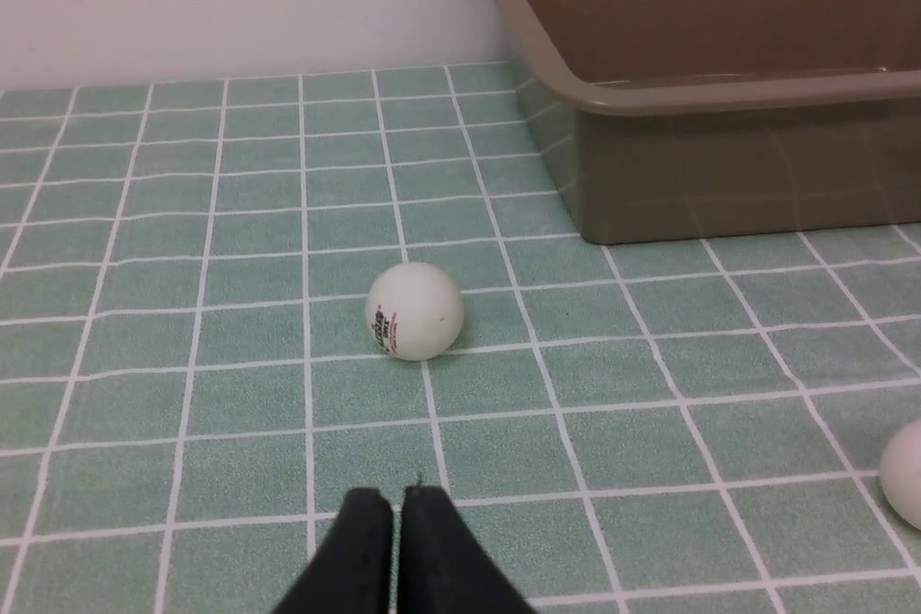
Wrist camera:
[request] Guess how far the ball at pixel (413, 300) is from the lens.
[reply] approx. 31.4 cm
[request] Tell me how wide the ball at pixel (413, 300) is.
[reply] approx. 3.8 cm
